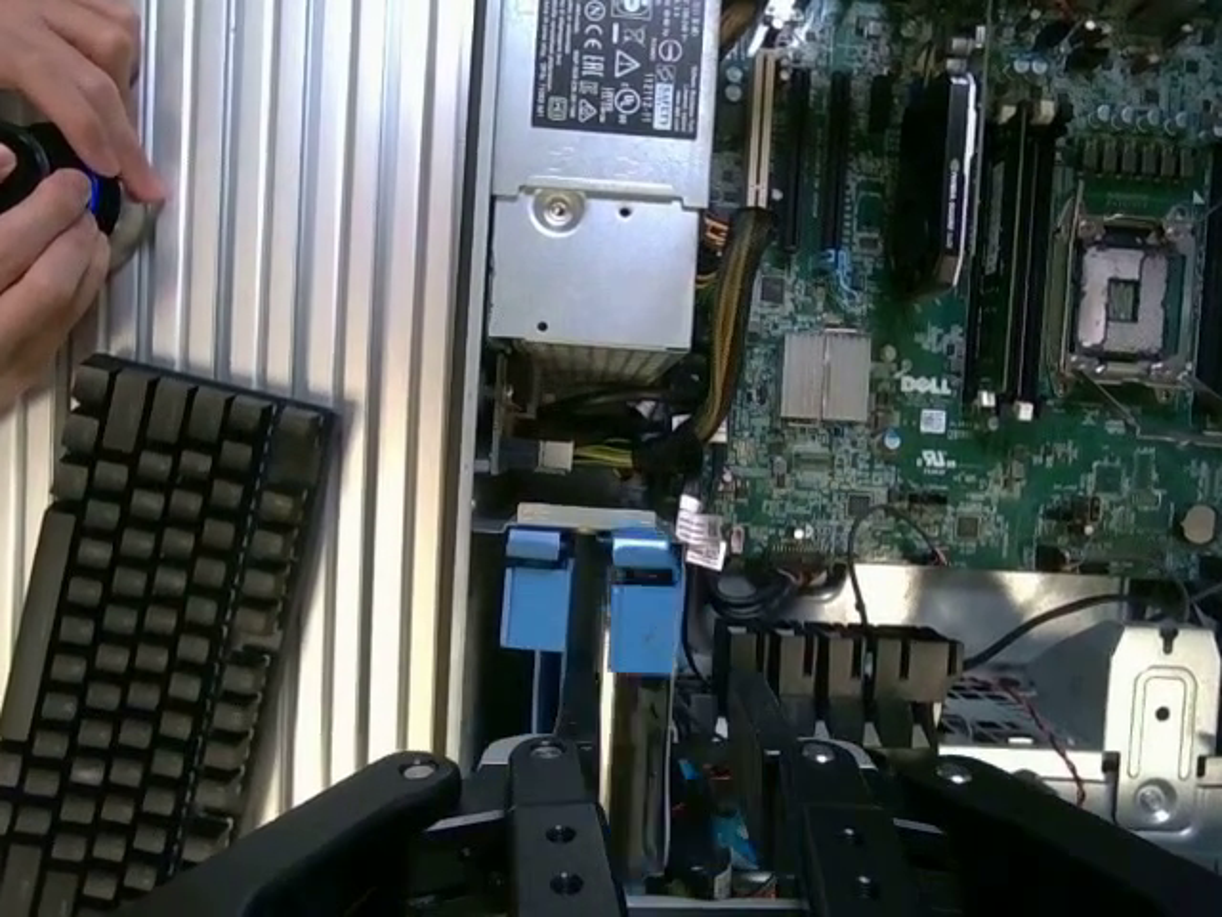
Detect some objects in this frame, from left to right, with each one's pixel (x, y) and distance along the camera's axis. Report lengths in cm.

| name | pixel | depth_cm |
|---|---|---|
| black keyboard | [174, 553] | 36.1 |
| silver power supply | [604, 121] | 22.8 |
| black RAM module | [833, 191] | 37.6 |
| black RAM module | [1016, 222] | 35.0 |
| green motherboard | [1053, 407] | 39.0 |
| black RAM module | [1209, 352] | 38.7 |

